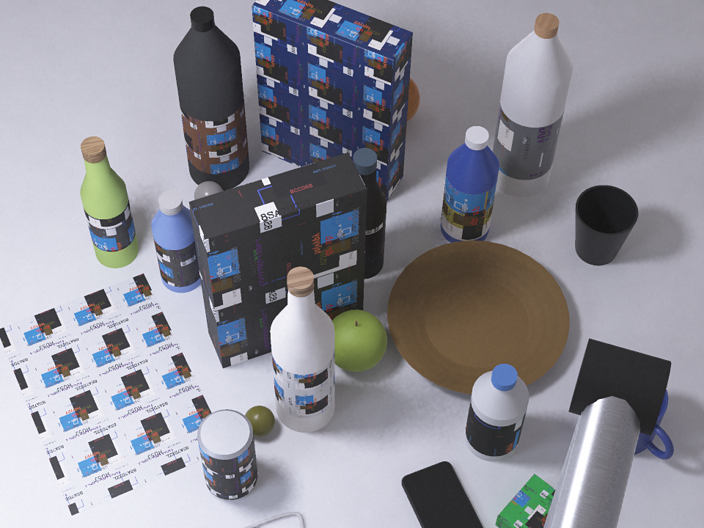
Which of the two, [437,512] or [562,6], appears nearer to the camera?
[437,512]

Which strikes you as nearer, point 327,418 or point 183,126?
point 327,418

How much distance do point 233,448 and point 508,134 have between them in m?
0.59

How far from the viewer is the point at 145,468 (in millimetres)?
1701

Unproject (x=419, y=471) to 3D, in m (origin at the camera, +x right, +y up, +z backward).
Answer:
(0.084, -0.260, -1.693)

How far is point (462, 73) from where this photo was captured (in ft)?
6.82

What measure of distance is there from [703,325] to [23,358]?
0.91 meters

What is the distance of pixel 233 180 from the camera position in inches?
76.25

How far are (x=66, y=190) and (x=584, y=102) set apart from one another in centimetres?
78.2

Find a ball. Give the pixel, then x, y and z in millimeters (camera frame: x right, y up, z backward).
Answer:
[261,420], at (-114, -197, -1698)

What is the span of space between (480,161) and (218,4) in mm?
613

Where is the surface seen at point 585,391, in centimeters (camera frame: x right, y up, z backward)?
(18.0, -9.9, -104.4)

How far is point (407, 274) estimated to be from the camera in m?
1.84

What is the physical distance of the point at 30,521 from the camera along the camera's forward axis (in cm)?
165.9

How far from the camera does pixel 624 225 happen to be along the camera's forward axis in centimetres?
186.3

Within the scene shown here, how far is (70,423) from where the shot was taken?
5.691 ft

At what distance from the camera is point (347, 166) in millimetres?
1601
